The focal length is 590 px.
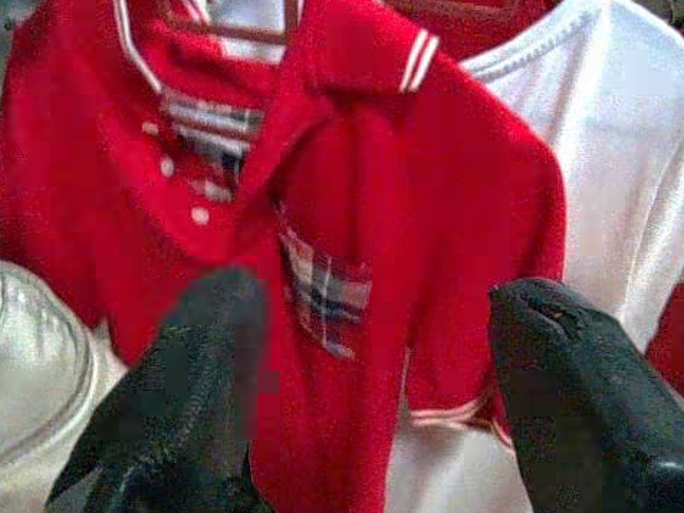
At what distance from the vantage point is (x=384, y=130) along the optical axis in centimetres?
29.2

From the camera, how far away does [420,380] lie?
1.213 feet

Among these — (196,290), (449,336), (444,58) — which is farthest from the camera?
(449,336)

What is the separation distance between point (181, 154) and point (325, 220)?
0.106 m

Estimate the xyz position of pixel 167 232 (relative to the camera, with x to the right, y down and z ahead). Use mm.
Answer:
(-106, -15, 354)

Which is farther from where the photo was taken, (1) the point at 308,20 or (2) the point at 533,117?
(2) the point at 533,117

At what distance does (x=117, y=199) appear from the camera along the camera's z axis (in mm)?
376

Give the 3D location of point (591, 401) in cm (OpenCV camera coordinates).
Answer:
(2.9, 1.7, 6.8)

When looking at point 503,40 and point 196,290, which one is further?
point 503,40

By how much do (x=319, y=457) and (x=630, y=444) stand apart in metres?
0.431

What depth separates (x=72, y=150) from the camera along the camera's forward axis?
1.217 ft

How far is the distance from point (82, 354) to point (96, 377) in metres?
0.013

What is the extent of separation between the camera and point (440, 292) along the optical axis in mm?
332

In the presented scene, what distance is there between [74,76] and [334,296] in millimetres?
199

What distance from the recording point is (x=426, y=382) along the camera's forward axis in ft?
1.208

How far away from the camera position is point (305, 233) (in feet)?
1.135

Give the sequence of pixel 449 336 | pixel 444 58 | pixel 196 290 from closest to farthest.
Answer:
1. pixel 196 290
2. pixel 444 58
3. pixel 449 336

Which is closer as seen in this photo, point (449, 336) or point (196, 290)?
point (196, 290)

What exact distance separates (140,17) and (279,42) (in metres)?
0.089

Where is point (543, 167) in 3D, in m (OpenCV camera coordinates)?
(0.094, -0.041, 0.276)

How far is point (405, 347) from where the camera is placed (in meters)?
0.368

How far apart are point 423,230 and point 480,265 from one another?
0.035 metres

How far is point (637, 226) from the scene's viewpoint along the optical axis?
361 millimetres
